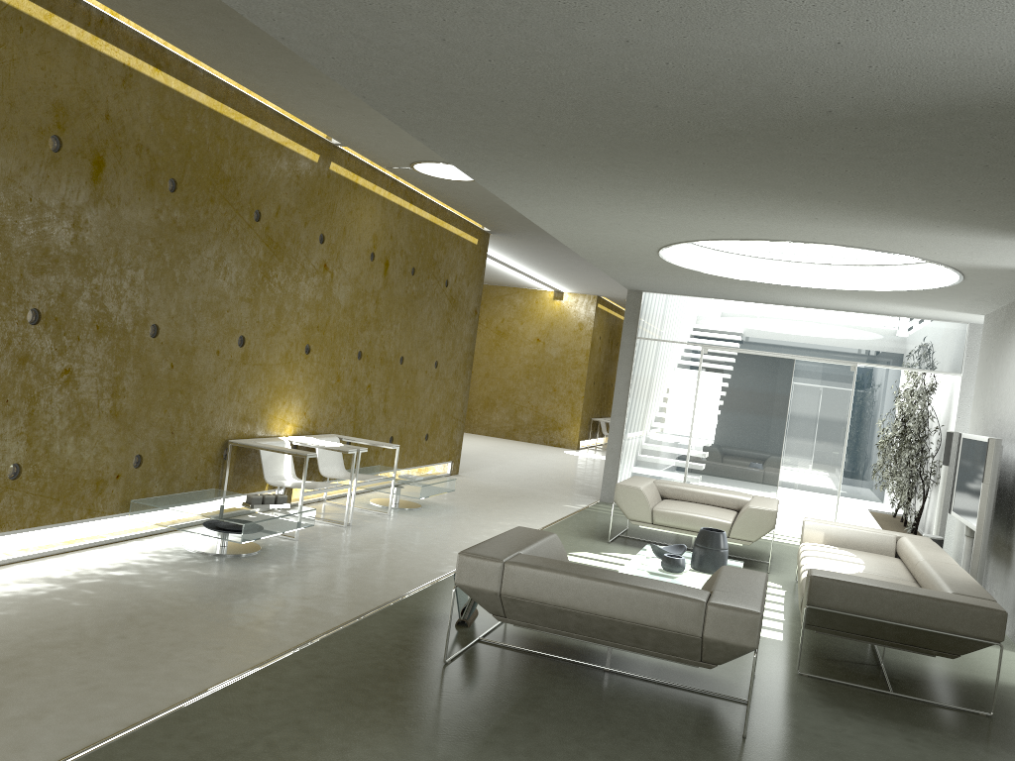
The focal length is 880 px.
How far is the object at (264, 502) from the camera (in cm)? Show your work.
Opposite edges: (243, 503), (290, 500)
Real size ≈ 33.8 cm
Size in the image = sqrt((290 - 243)^2 + (503 - 500)^2) = 47 px
Depth = focal length * real size / size in the image = 880 * 33.8 / 47 = 632.9 cm
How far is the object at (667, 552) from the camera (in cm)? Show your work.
Opposite edges: (651, 548), (686, 549)
Real size ≈ 27.0 cm
Size in the image = sqrt((686 - 651)^2 + (549 - 548)^2) = 35 px
Depth = focal length * real size / size in the image = 880 * 27.0 / 35 = 678.9 cm
